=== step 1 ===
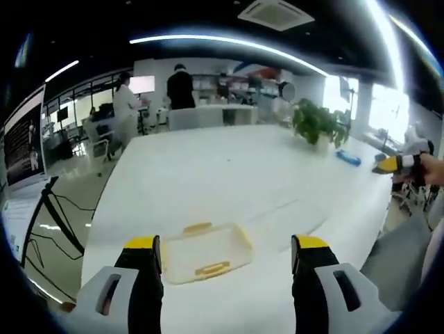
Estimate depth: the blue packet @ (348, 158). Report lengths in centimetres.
Around 65.5 centimetres
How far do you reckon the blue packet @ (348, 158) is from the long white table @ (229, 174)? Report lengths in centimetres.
Around 73.7 centimetres
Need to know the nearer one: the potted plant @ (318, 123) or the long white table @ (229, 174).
The long white table
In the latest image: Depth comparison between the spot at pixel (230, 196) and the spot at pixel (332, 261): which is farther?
The spot at pixel (230, 196)
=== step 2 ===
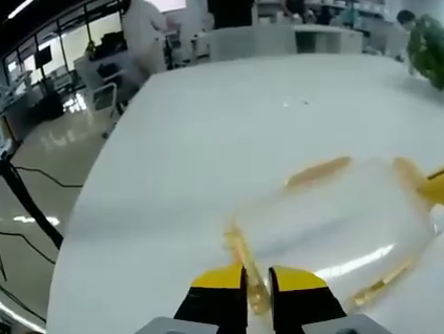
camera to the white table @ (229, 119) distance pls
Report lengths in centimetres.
Around 49.0 centimetres
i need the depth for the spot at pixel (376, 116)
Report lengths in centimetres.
Around 41.9 centimetres
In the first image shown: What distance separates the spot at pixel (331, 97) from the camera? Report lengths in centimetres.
Around 380.8 centimetres
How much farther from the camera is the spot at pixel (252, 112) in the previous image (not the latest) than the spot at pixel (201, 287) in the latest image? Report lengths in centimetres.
279.7 centimetres
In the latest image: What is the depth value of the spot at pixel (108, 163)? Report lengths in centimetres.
Around 43.9 centimetres
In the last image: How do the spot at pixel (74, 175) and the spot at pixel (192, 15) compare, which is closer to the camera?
The spot at pixel (74, 175)
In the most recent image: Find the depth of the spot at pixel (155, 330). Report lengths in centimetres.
Around 5.6 centimetres
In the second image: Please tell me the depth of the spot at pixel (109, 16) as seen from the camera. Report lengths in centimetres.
Around 317.9 centimetres
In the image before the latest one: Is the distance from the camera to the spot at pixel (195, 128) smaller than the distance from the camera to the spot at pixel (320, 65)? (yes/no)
Yes
